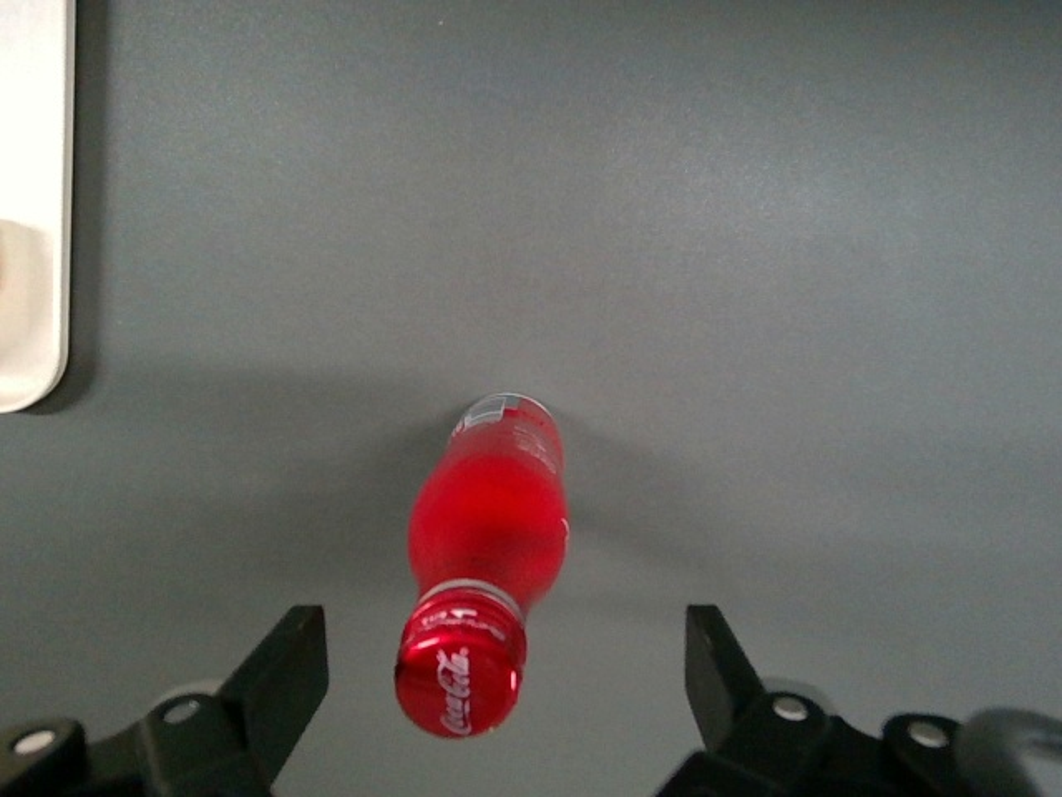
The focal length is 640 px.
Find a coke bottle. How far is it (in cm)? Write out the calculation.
Location: (488, 523)
Edges: (409, 541), (547, 588)
Span in the image = sqrt((547 - 409)^2 + (588 - 541)^2) = 146 px
Actual span ≈ 4.1 cm
Distance from the camera = focal length * actual span / span in the image = 640 * 4.1 / 146 = 18.0 cm
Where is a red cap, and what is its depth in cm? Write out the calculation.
Location: (458, 671)
Edges: (448, 735), (473, 583)
Span in the image = sqrt((473 - 448)^2 + (735 - 583)^2) = 154 px
Actual span ≈ 2.9 cm
Distance from the camera = focal length * actual span / span in the image = 640 * 2.9 / 154 = 12.1 cm
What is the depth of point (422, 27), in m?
0.271
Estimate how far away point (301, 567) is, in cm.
31.5
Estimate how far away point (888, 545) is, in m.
0.323
